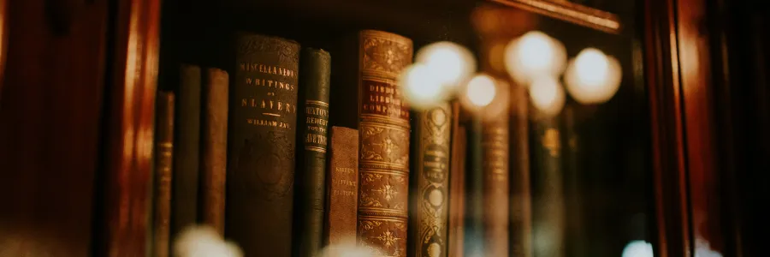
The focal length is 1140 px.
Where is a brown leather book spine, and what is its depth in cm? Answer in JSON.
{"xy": [214, 148], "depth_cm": 80.1}
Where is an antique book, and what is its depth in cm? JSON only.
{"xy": [186, 150], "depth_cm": 78.8}
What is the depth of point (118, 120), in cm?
71.7
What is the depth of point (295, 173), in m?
0.830
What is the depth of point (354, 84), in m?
0.881
